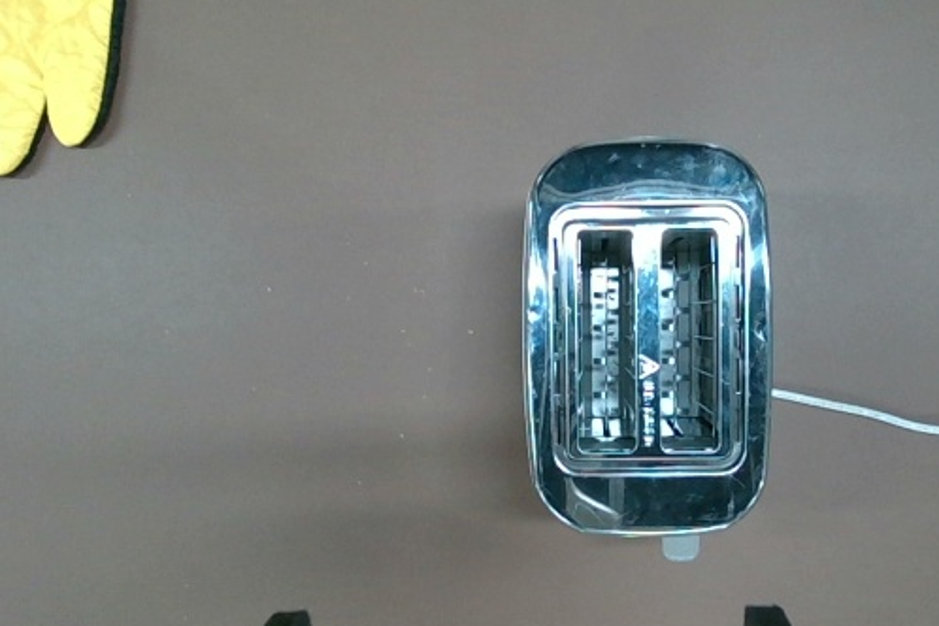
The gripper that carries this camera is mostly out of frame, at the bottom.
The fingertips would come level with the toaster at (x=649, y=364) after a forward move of 0.30 m.
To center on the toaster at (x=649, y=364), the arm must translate right.
